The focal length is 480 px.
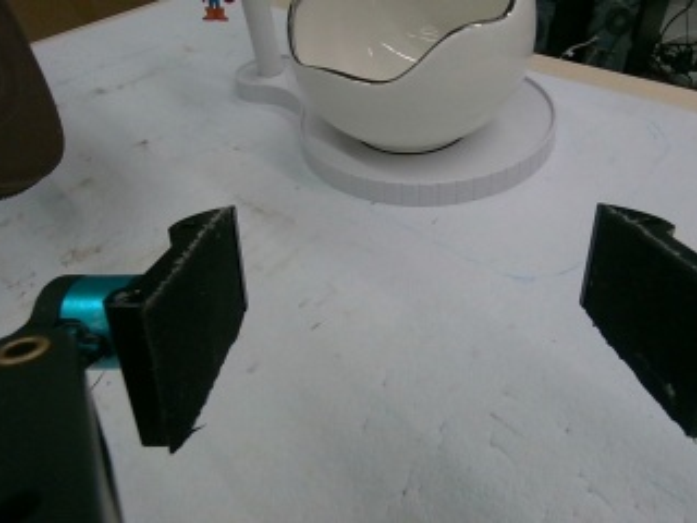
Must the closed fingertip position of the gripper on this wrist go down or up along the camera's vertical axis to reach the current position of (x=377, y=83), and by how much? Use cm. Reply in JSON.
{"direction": "up", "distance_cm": 9.0}

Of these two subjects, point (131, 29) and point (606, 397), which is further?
point (131, 29)

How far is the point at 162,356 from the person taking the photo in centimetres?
7.6

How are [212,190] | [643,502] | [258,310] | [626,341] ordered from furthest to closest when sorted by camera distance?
1. [212,190]
2. [258,310]
3. [643,502]
4. [626,341]

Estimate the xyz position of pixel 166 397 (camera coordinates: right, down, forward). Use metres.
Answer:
(-0.029, 0.022, 0.077)

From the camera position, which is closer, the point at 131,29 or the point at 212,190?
the point at 212,190

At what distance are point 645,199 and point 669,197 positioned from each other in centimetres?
1.3

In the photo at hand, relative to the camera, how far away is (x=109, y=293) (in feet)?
0.266

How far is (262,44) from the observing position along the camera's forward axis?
0.363 meters

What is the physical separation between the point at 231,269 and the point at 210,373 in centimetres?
2.4

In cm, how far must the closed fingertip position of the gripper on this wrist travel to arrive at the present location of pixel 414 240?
13.4

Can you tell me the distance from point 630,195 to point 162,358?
0.256 meters

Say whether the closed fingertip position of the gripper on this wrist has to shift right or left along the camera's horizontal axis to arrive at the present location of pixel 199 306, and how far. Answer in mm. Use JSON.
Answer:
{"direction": "left", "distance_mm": 43}

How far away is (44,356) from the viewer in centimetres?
6.6

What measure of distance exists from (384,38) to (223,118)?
0.442 ft

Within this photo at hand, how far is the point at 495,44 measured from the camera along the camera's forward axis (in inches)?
8.37

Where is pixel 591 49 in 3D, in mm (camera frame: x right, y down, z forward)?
(785, -688, 1477)

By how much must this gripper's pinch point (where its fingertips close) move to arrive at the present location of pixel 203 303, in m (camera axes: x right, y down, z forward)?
(-0.043, 0.002, -0.020)

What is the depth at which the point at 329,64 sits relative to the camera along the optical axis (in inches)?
11.41

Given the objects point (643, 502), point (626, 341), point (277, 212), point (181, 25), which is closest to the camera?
point (626, 341)

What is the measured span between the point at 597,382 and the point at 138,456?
0.175 metres

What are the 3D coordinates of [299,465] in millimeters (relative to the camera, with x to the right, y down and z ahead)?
(-17, 72, 168)

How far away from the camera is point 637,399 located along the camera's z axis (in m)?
0.168

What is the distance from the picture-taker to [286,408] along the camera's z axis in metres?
0.184

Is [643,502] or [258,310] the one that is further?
[258,310]

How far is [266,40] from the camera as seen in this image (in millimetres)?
361

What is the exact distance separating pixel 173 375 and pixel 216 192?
0.229m
